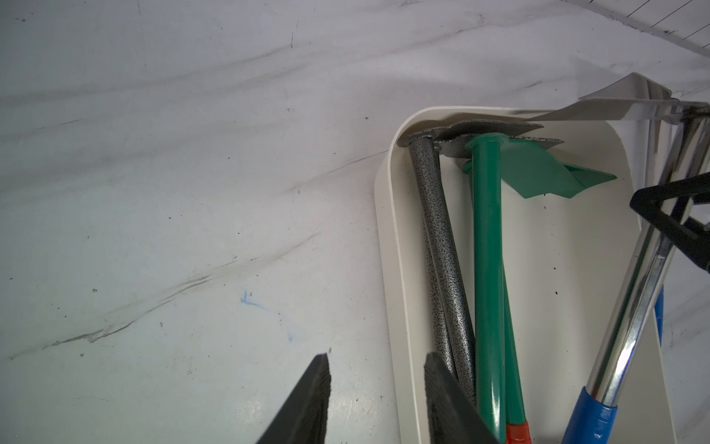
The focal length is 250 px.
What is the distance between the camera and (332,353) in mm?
239

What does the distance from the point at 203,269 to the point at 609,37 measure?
1.981ft

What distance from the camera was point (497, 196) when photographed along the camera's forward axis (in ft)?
0.697

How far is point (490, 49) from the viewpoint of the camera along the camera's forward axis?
0.316m

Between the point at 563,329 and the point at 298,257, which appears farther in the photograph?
the point at 563,329

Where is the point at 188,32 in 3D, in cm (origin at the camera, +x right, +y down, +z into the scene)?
(-16.8, -16.8, 23.5)

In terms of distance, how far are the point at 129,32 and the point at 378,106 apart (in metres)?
0.235

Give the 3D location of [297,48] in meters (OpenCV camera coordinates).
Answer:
(-0.070, -0.169, 0.258)

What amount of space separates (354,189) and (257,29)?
179 millimetres

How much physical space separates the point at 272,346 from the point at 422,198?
185 mm

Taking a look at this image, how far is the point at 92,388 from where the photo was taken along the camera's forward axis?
0.643ft

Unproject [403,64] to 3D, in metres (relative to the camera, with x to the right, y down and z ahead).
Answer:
(0.044, -0.170, 0.285)

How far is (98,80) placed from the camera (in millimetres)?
214

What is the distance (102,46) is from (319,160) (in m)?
0.204

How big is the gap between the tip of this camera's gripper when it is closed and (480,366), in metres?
0.157

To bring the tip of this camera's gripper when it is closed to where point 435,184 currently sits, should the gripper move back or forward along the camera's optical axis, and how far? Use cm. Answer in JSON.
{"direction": "forward", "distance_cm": 12.3}

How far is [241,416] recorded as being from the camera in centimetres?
21.8

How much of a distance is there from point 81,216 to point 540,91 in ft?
1.654

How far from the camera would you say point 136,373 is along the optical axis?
0.203 m

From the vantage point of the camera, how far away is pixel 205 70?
23.5 cm

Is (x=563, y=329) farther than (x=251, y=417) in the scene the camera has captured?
Yes

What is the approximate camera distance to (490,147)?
0.215 m

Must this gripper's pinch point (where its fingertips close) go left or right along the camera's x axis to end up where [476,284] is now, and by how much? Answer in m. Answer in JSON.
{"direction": "right", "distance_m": 0.095}

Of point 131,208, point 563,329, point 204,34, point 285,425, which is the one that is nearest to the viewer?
point 285,425

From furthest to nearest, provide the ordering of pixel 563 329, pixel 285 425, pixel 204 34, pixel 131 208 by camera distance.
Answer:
pixel 563 329
pixel 204 34
pixel 131 208
pixel 285 425

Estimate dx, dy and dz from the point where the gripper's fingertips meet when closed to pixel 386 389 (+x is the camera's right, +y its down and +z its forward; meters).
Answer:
(0.021, 0.105, 0.152)
